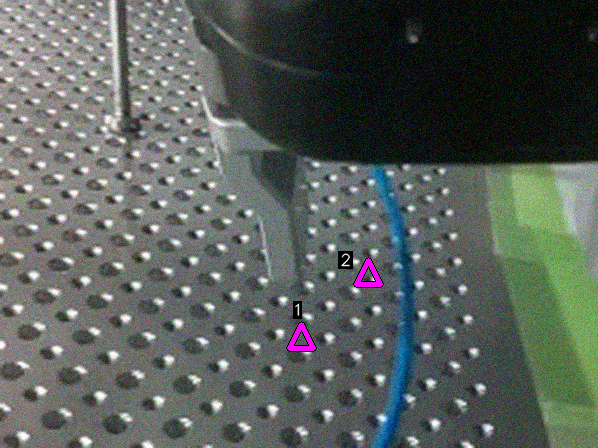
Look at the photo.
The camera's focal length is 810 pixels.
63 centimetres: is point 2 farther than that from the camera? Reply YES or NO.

NO

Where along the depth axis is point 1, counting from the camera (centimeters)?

32.6 centimetres

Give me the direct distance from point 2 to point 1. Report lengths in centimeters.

5.3 centimetres

